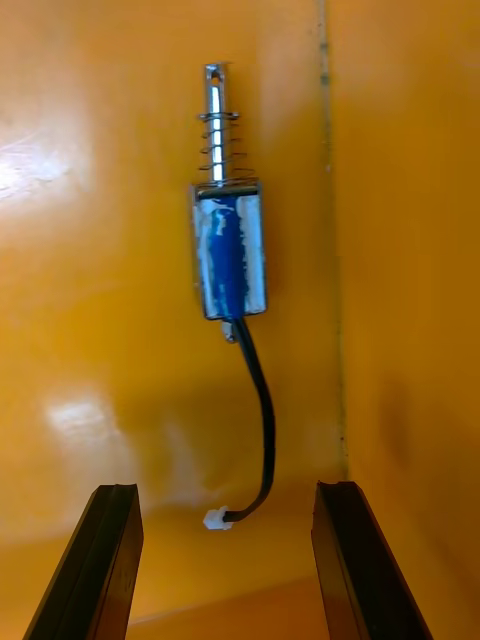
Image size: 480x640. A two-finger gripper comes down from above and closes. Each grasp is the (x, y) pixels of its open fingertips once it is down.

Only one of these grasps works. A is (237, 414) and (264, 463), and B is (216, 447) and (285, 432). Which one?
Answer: B

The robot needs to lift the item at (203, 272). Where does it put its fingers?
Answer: [[191, 345], [283, 337]]

